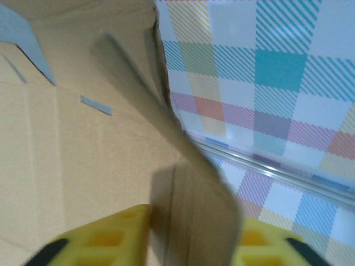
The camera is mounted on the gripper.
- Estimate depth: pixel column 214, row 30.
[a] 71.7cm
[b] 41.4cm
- [b]
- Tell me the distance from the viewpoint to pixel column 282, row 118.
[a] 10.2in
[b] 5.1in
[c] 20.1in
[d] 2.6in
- [c]
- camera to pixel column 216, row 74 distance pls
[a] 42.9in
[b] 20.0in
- [b]
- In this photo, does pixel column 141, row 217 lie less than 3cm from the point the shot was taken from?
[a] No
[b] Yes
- [a]
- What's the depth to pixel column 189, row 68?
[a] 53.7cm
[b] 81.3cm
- [a]
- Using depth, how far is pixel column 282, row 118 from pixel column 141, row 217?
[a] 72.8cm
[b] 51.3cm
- [b]
